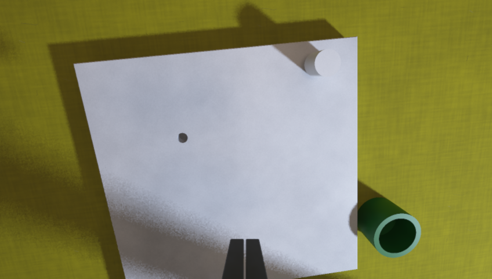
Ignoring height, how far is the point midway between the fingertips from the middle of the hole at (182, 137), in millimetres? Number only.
51

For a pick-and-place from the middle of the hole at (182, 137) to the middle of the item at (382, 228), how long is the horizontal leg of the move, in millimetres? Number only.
198

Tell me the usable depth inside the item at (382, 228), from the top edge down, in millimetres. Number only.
26

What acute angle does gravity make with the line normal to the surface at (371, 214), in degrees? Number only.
89

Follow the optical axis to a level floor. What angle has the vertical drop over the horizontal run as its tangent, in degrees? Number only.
76

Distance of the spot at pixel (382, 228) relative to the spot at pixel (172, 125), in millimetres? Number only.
193

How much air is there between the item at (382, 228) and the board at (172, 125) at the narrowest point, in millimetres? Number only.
7

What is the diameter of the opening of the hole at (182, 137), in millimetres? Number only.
8

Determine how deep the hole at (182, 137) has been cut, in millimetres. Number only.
10

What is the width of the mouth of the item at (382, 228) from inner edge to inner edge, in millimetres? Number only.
33

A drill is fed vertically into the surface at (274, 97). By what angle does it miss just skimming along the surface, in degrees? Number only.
90

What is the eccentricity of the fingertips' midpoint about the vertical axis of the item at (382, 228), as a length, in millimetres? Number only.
148

